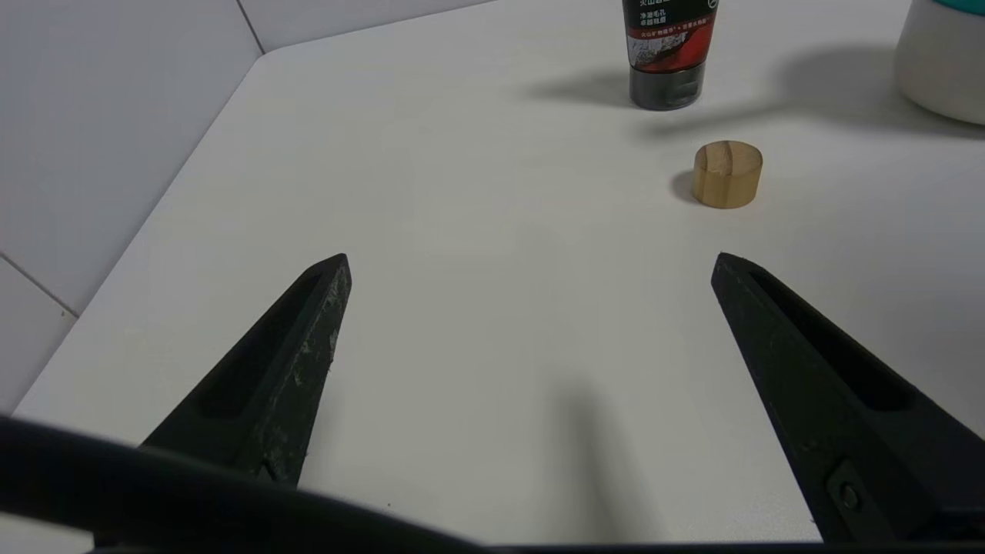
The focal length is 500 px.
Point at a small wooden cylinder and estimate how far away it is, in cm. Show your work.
Location: (728, 175)
Endpoints: (721, 208), (732, 140)
Size in pixels = sqrt((732 - 721)^2 + (208 - 140)^2) = 69 px
True size: about 3.6 cm
Depth = focal length * true size / size in pixels = 500 * 3.6 / 69 = 26.1 cm
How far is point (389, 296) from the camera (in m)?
0.255
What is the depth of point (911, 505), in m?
0.061
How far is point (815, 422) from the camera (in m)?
0.081
